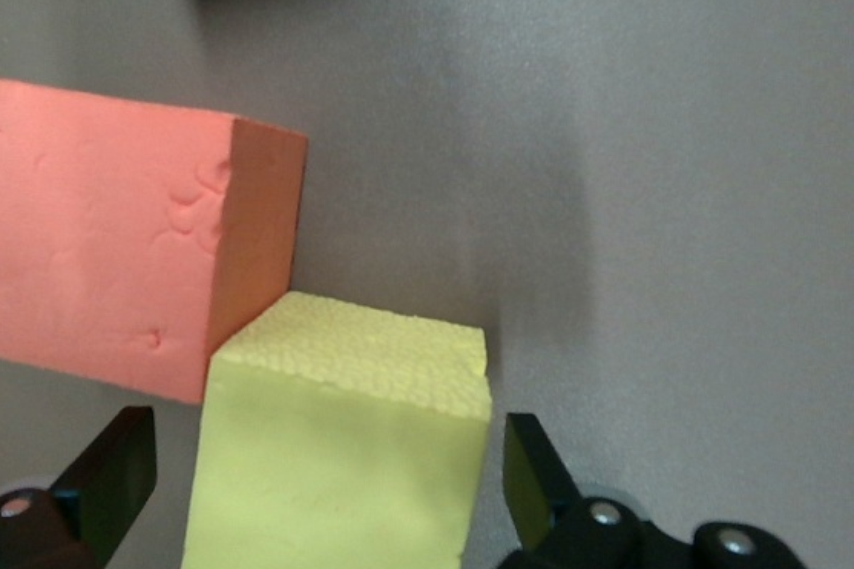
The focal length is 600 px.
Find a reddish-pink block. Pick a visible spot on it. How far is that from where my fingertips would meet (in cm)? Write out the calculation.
Where the fingertips would meet: pixel (330, 442), depth ~ 16.4 cm
Reddish-pink block: pixel (134, 238), depth ~ 12.4 cm
Forward = object depth - fingertip depth = 12.4 - 16.4 = -4.0 cm
Right of the fingertips ~ -3.8 cm
Down from the fingertips ~ -5.8 cm
Straight-line distance = sqrt(forward**2 + right**2 + down**2) = sqrt((-4.0)**2 + (-3.8)**2 + (-5.8)**2) = 8.0 cm
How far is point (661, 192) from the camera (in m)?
0.162
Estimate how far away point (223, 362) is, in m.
0.124
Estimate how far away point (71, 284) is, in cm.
12.6
